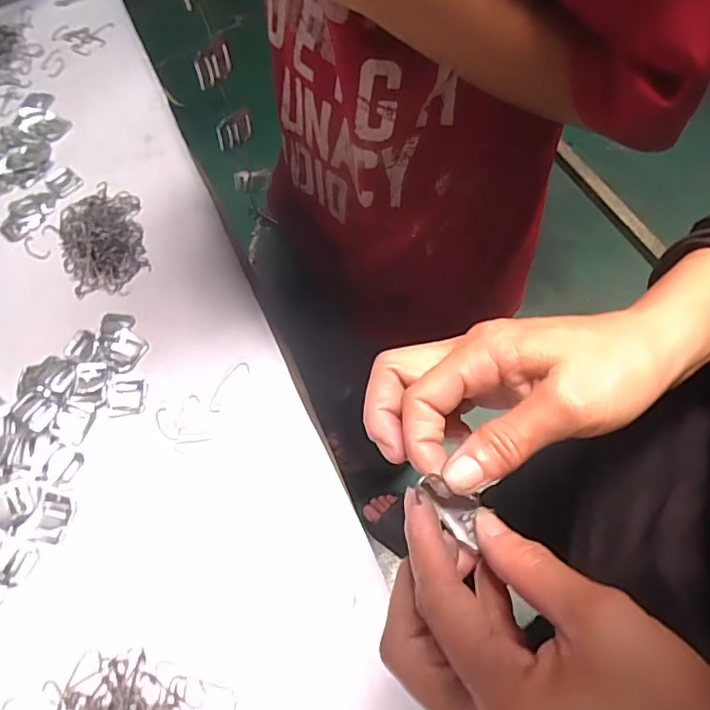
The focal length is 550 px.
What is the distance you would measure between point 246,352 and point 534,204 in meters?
0.277

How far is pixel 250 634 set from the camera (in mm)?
382

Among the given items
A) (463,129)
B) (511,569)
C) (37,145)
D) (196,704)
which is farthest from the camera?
(37,145)

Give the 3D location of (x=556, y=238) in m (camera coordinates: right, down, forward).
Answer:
(0.541, -0.313, 1.450)

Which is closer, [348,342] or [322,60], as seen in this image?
[322,60]

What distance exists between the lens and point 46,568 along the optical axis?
410mm

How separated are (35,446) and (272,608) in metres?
0.232

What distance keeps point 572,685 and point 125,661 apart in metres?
0.324

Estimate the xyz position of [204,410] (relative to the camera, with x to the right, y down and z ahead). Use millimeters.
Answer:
(-125, 45, 460)

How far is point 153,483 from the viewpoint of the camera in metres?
0.436

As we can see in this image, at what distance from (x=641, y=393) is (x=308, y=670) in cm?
28.6

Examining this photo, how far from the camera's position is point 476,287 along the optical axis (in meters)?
0.518

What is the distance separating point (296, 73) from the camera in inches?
16.92

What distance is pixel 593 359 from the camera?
0.691 feet

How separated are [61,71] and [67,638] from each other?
2.108ft

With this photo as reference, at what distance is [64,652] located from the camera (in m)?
0.383

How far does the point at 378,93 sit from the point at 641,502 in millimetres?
303

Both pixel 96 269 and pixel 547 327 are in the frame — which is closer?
pixel 547 327

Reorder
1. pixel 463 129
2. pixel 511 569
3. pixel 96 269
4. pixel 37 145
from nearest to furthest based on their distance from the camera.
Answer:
pixel 511 569
pixel 463 129
pixel 96 269
pixel 37 145

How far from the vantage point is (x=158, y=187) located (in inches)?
22.61

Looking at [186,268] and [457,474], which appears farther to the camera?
[186,268]

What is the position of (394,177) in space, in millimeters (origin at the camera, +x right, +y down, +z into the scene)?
(32, -141, 429)

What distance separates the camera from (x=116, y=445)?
45.0 centimetres
